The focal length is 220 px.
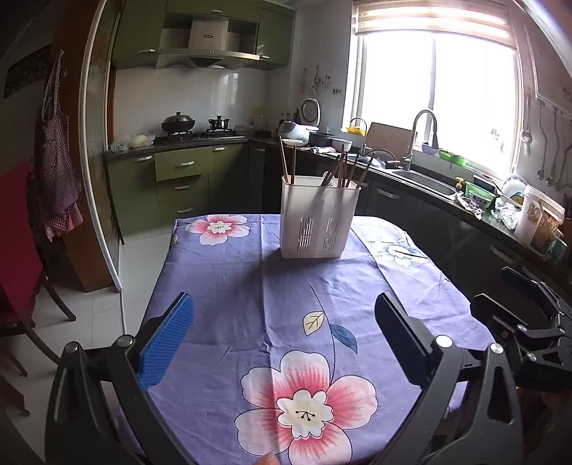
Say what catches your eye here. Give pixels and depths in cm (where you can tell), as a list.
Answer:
- purple floral tablecloth [250, 286]: 36.9 cm
- hanging apron [57, 153]
- white slotted utensil holder [319, 218]: 40.6 cm

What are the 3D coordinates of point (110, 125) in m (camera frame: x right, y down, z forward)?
(-1.579, -0.994, 1.340)

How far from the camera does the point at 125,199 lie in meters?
1.436

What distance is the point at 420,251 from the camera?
0.503 meters

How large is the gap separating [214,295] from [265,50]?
2.315 m

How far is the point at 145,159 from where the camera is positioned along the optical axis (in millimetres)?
1392

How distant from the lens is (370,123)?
159.2 centimetres

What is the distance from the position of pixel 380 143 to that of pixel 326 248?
51.84 inches

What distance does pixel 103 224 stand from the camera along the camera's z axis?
3.514 ft

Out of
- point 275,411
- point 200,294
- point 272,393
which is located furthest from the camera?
point 200,294

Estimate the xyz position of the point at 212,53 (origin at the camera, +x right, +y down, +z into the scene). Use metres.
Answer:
(-0.609, -1.535, 1.316)

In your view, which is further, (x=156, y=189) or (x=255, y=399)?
(x=156, y=189)

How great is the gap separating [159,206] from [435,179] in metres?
2.081

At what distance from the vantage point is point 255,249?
47.0 cm

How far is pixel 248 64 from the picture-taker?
180.6 cm

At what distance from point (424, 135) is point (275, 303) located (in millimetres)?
1558

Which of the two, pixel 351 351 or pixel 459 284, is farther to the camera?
pixel 459 284

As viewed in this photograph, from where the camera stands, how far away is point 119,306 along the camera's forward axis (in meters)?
1.038
